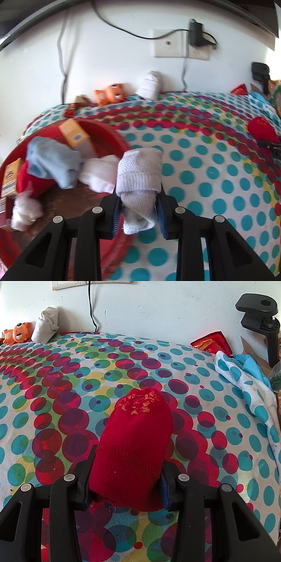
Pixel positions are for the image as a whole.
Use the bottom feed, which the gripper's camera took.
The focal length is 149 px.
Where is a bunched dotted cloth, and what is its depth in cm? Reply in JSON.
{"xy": [245, 383], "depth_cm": 15.8}
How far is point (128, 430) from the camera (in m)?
0.09
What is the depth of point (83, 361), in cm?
22.1
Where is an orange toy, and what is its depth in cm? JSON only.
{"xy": [18, 332], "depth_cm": 26.6}
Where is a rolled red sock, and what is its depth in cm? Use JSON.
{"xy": [134, 441], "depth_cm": 8.4}
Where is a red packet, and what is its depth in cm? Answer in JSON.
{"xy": [213, 341], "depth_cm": 23.2}
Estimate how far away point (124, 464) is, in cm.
7.7
